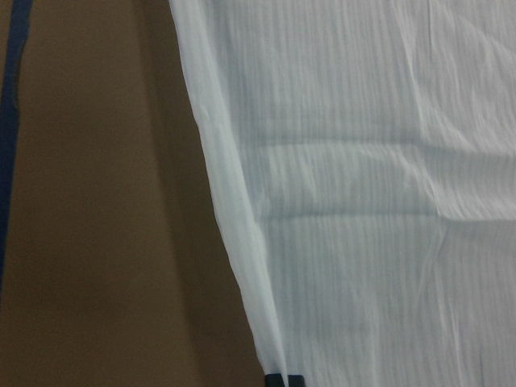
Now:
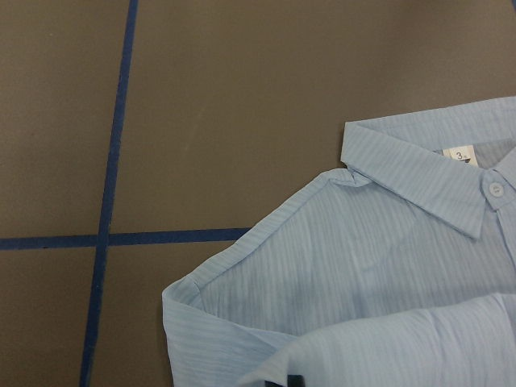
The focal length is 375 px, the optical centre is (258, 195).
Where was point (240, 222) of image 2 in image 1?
out of view
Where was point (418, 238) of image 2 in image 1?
out of view
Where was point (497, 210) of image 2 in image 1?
out of view
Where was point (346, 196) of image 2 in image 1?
out of view
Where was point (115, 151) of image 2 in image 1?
out of view
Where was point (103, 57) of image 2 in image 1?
out of view
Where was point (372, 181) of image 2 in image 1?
out of view
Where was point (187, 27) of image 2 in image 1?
out of view
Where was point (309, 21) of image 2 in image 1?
out of view
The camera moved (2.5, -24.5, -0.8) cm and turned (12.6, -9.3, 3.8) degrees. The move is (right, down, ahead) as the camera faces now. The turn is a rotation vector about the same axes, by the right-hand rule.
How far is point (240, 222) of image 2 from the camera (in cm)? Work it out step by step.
Match in image 1: out of view, so can't triangulate
Depth ≈ 30.4 cm
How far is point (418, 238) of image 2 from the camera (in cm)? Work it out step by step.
Match in image 1: out of view, so can't triangulate
Depth ≈ 28.9 cm
